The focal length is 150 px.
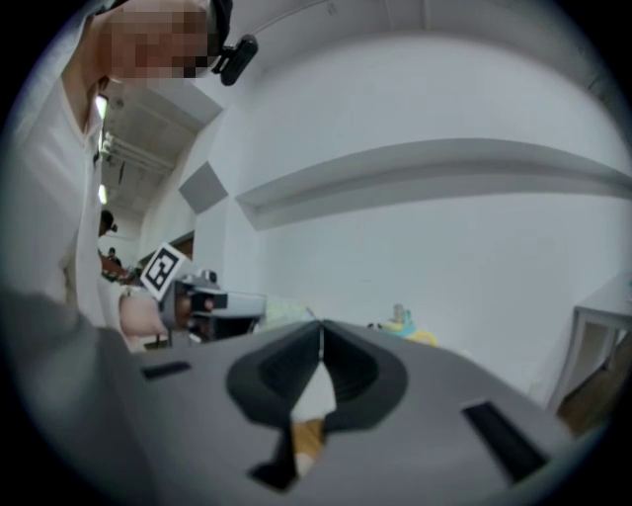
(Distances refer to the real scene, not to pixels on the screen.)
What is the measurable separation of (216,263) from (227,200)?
31.1 cm

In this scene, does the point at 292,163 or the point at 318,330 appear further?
the point at 292,163

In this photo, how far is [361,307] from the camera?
1.750 ft

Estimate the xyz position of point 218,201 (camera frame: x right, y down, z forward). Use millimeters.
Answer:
(-533, -262, 681)

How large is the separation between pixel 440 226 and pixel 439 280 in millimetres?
189

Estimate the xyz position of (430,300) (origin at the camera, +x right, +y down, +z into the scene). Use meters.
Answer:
(0.388, 0.177, 0.438)

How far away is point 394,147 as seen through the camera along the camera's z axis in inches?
15.77

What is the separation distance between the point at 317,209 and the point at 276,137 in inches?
15.87

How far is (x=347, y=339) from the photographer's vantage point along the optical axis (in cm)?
8.0

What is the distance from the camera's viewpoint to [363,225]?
0.557 metres

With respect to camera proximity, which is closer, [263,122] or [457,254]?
[457,254]

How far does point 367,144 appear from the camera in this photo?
0.421 metres

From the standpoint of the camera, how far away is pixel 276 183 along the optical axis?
0.590 m

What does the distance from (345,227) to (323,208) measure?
0.443ft

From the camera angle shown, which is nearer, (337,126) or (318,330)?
(318,330)

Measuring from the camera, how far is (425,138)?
34.7cm

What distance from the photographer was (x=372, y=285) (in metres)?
0.525

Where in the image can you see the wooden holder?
(308, 435)
